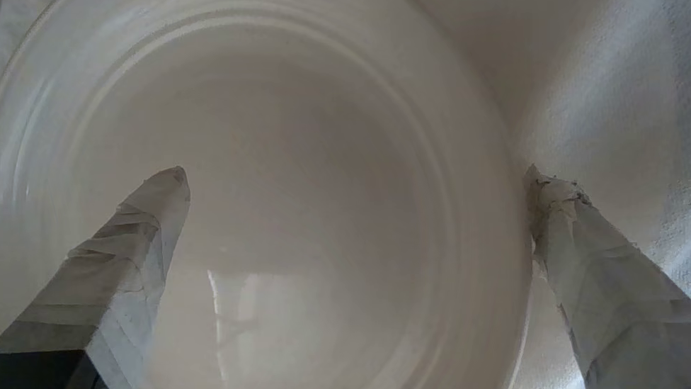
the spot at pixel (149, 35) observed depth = 14.1 centimeters.
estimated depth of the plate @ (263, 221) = 14.5 centimeters.
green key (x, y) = Not in frame.
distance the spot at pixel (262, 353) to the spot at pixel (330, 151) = 7.4 centimeters.
